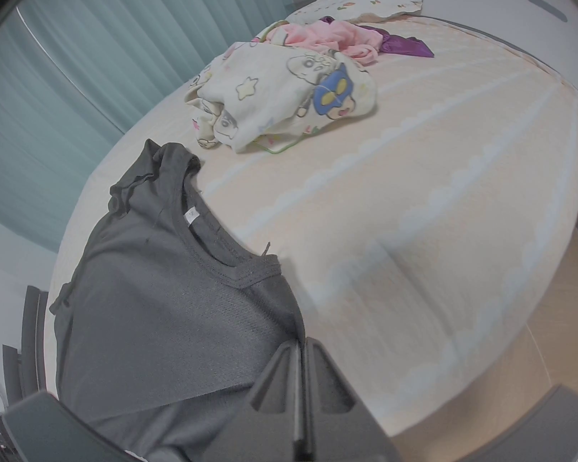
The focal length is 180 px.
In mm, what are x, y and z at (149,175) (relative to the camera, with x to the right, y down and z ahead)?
(-198, -81, 225)

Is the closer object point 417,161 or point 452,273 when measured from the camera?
point 452,273

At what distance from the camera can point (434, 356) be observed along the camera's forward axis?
7.0cm

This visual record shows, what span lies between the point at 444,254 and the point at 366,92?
15.6 centimetres

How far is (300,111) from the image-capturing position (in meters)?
0.150

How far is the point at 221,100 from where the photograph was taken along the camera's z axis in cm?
15.8

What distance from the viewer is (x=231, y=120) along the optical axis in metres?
0.165

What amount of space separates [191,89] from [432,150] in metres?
0.267

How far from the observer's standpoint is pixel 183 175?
18.4cm

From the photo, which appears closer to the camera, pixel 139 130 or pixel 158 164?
pixel 158 164

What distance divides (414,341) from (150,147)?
15.76 inches

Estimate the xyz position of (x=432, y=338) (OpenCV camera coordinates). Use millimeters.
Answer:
(78, 57, 74)

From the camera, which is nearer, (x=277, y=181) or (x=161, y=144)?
(x=277, y=181)

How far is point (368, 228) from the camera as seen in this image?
0.115 m

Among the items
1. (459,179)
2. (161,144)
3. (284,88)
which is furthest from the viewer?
(161,144)

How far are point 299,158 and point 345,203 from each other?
0.226 feet

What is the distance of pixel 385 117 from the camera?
162mm

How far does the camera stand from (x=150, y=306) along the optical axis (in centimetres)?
12.9

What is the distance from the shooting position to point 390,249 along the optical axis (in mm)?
104

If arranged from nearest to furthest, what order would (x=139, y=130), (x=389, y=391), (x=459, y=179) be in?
(x=389, y=391)
(x=459, y=179)
(x=139, y=130)

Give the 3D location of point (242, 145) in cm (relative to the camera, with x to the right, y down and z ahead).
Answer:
(-4.8, -8.9, 18.4)

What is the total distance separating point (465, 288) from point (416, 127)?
14.9 cm

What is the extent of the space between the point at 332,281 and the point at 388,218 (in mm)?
56
